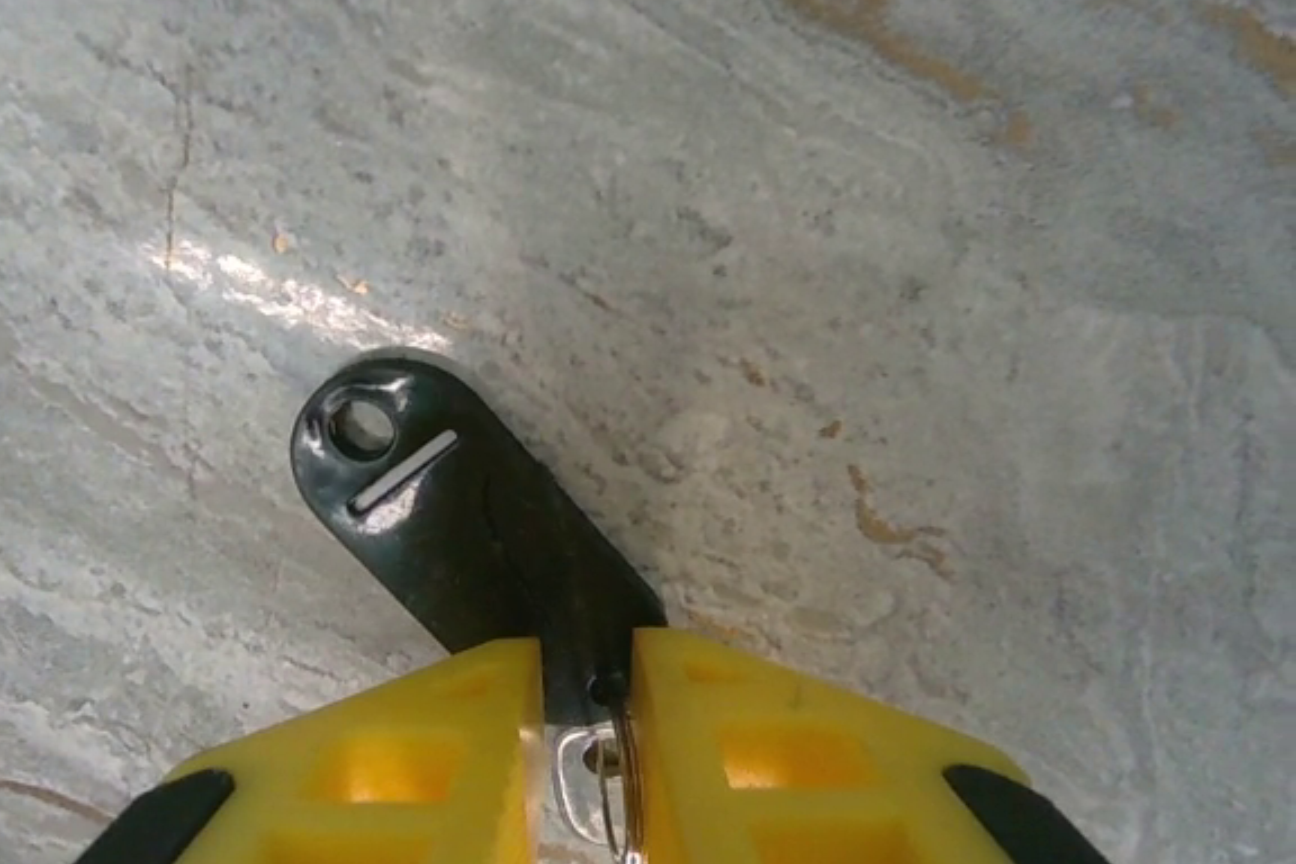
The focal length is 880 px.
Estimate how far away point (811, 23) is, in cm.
7.2
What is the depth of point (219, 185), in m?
0.08
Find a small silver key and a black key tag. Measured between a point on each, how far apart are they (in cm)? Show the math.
Small silver key: at (588, 784), depth ≈ 10.5 cm
Black key tag: at (444, 502), depth ≈ 9.0 cm
Gap across the image ≈ 3.9 cm
Depth gap = 10.5 − 9.0 = 1.5 cm
Distance = √(gap across the image² + depth gap²) = √(3.9² + 1.5²) = 4.2 cm
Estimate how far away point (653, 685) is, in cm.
7.8
